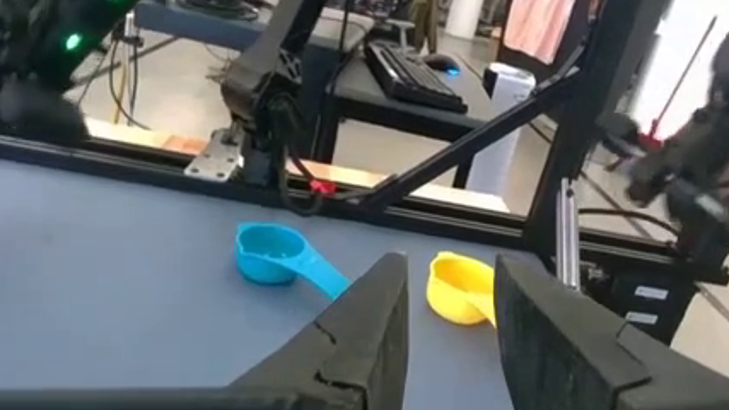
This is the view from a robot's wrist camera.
The depth of the point at (422, 404) is 42.3 centimeters.
Measured from the camera, the point at (470, 89) is 128.1 centimeters away.
The estimated depth of the point at (326, 60) from the camera is 100.3 centimeters.
